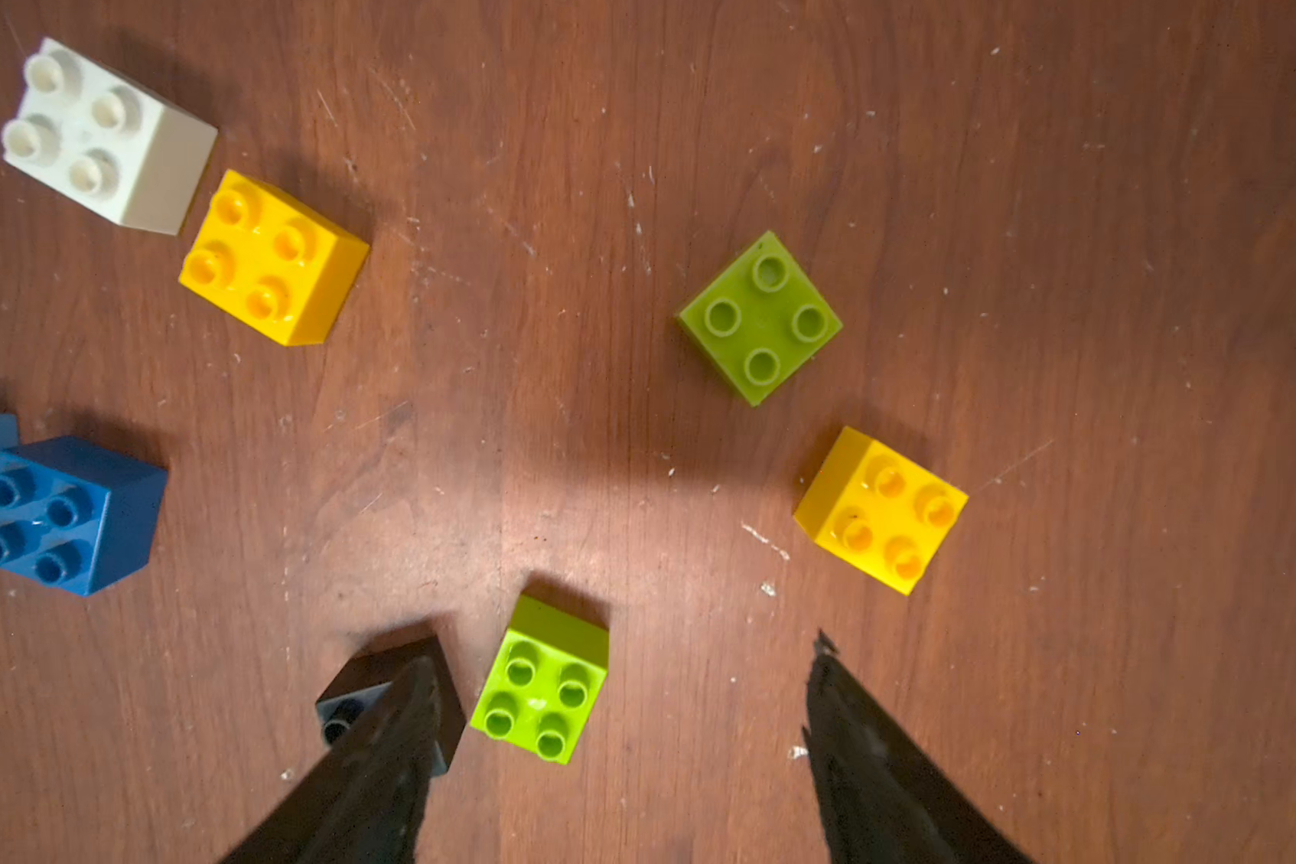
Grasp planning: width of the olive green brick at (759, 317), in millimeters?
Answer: 32
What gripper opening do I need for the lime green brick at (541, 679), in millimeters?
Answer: 30
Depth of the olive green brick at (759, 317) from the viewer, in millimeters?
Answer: 137
